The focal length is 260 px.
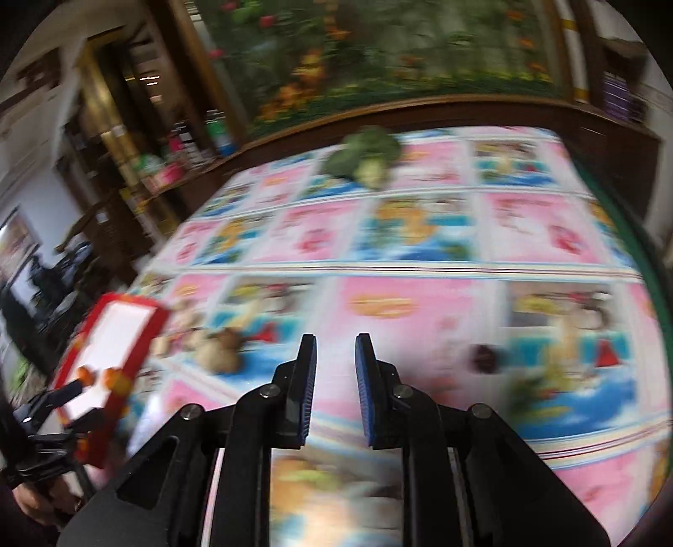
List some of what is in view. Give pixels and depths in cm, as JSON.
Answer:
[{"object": "dark fruit", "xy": [486, 357], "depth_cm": 14.7}]

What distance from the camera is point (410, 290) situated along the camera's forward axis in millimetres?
209

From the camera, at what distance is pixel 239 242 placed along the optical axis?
377 millimetres

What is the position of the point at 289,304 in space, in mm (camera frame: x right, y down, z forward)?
(-42, 25, 245)

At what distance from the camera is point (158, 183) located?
159.2 centimetres

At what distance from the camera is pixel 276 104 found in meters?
1.133

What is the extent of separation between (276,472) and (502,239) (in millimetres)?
274

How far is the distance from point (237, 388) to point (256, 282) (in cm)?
12.8

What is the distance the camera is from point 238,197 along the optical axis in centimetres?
53.2

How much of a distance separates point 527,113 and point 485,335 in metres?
1.144

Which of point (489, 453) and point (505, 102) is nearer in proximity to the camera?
point (489, 453)

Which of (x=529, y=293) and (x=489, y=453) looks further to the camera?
(x=529, y=293)

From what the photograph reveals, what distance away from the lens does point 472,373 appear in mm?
144

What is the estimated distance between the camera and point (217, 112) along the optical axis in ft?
3.822

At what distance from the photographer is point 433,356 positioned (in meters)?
0.163

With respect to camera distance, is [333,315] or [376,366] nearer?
[376,366]

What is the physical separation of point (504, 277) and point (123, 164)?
2.630 metres

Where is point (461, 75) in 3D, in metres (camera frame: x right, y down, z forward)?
(0.561, -0.887, 0.773)
